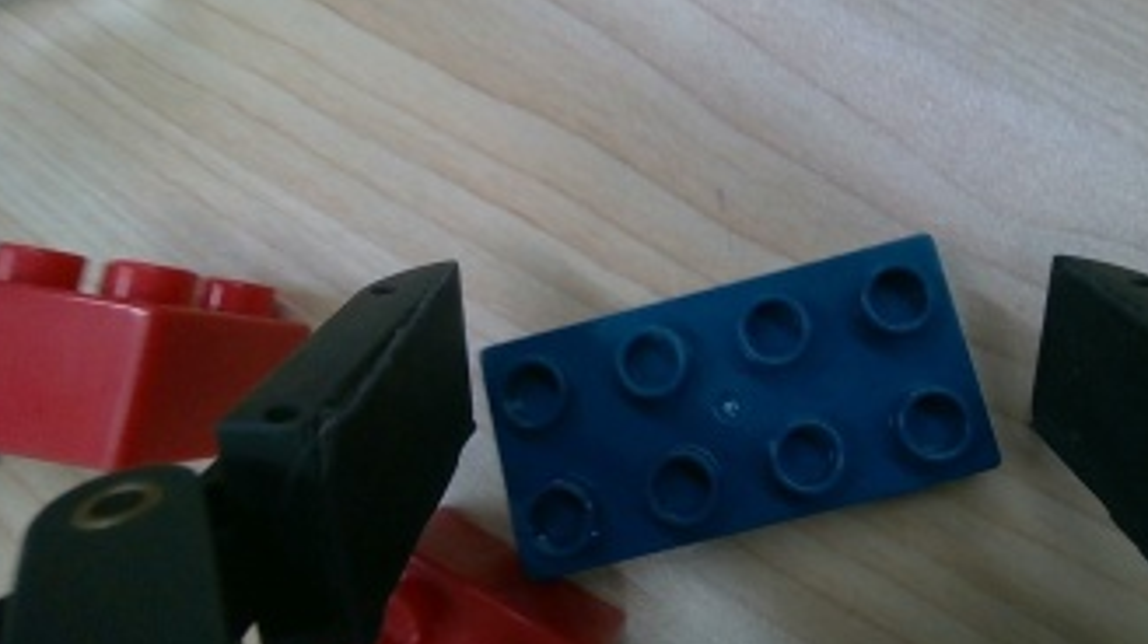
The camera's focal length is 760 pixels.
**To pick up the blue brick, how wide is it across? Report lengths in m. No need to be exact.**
I'd say 0.03 m.

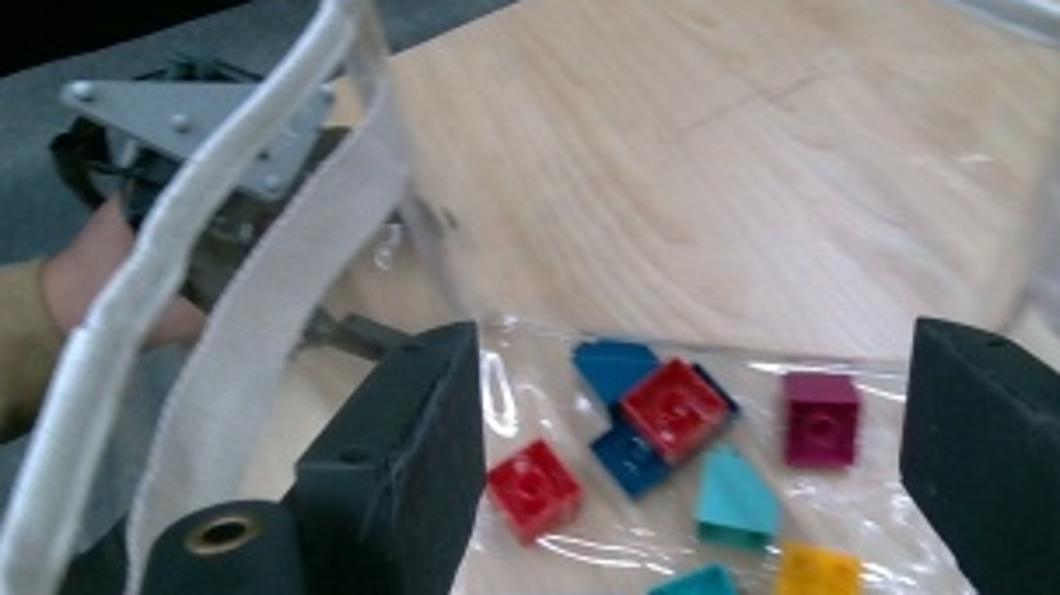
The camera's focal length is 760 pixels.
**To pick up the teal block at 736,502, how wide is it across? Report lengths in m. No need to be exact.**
I'd say 0.03 m.

